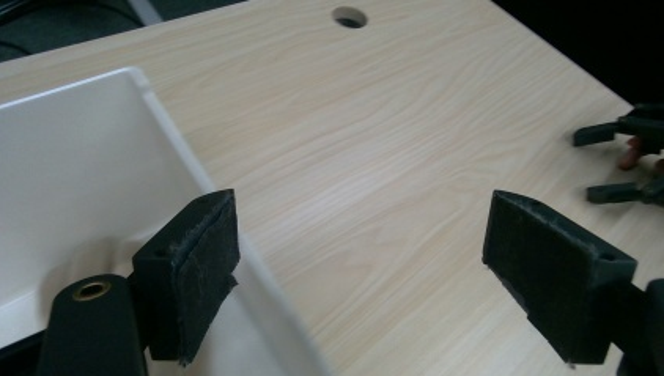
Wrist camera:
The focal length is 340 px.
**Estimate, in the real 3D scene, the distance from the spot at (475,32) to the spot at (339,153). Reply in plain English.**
The segment joining the spot at (475,32) and the spot at (339,153) has a length of 31.5 centimeters.

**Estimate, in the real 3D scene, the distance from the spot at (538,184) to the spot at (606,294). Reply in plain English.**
The segment joining the spot at (538,184) and the spot at (606,294) has a length of 35.0 centimeters.

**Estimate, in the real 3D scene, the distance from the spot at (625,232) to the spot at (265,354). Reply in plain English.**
The segment joining the spot at (625,232) and the spot at (265,354) has a length of 38.0 centimeters.

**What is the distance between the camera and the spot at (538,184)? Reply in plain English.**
Relative to the camera, the spot at (538,184) sits at a depth of 36.9 centimeters.

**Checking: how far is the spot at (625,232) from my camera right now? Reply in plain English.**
The camera is separated from the spot at (625,232) by 35.5 centimeters.

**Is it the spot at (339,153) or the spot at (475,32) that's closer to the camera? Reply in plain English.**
Depth-wise, of the spot at (339,153) and the spot at (475,32), the nearer is the spot at (339,153).

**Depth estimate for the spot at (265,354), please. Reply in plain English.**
Looking through the camera, the spot at (265,354) is about 24.2 centimeters away.

